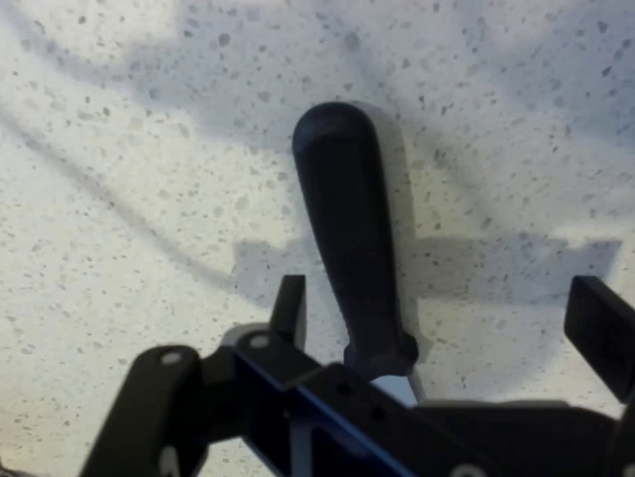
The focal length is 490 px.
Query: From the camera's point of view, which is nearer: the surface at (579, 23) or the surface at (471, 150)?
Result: the surface at (579, 23)
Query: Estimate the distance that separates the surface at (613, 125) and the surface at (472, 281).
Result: 8.1 centimeters
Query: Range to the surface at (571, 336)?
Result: 15.3 centimeters
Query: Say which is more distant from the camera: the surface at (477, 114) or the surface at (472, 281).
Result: the surface at (472, 281)
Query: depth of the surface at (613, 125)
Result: 16.9 centimeters
